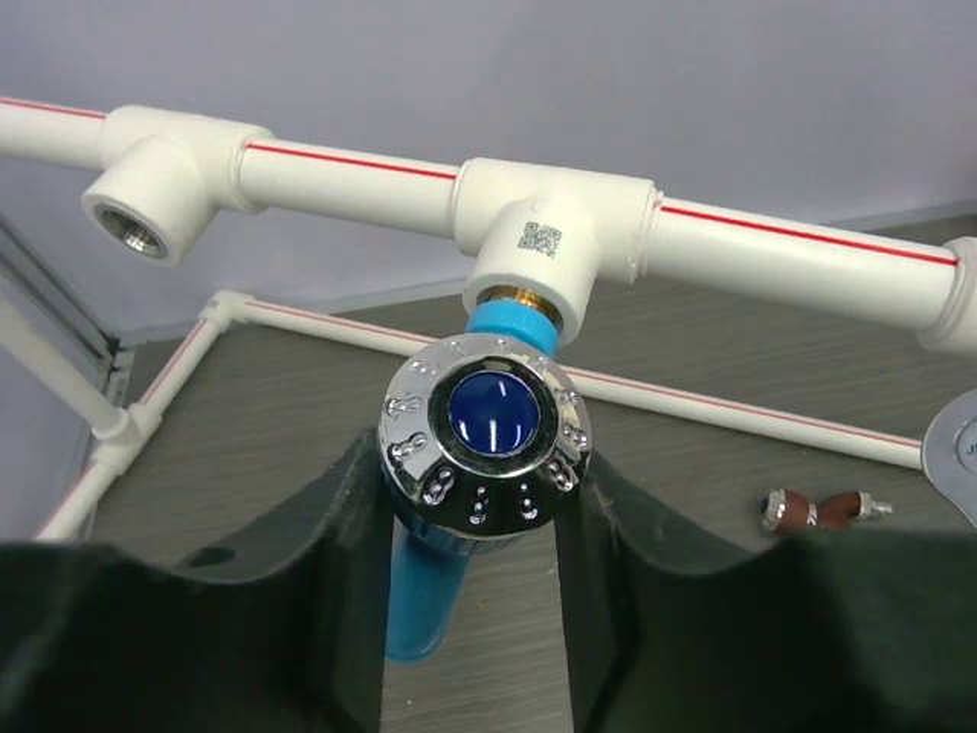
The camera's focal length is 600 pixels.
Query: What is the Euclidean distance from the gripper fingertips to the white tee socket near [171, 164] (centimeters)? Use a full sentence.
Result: The separation between the fingertips and the white tee socket near [171, 164] measures 15.9 cm.
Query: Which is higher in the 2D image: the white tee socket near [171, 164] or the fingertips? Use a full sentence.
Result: The white tee socket near [171, 164] is higher in the 2D image.
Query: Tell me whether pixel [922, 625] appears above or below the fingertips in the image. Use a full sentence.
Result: In the image, pixel [922, 625] is below the fingertips.
